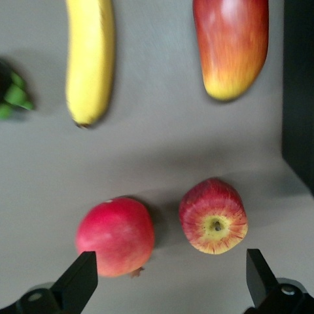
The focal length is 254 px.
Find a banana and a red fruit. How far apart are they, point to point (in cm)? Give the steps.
Banana: pixel (90, 59), depth ≈ 22.0 cm
Red fruit: pixel (115, 236), depth ≈ 23.5 cm
Gap in the image plane ≈ 16.1 cm
Depth gap = 23.5 − 22.0 = 1.5 cm
Straight-line distance = √(gap in the image plane² + depth gap²) = √(16.1² + 1.5²) = 16.2 cm
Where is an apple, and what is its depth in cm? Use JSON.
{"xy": [213, 217], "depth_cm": 23.5}
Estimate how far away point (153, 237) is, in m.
0.269
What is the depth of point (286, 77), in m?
0.247
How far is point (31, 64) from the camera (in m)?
0.255
